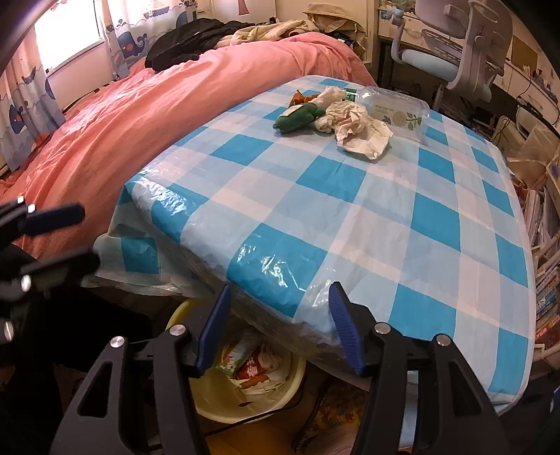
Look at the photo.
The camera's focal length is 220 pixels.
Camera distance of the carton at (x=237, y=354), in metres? 0.446 metres
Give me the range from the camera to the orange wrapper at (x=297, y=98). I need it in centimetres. 27.3 centimetres
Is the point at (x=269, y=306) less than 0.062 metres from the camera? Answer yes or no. No
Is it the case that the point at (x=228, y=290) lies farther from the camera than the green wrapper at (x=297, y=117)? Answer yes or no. No
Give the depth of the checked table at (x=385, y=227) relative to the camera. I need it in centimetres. 15.9 centimetres
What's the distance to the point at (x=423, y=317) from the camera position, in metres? 0.113 metres
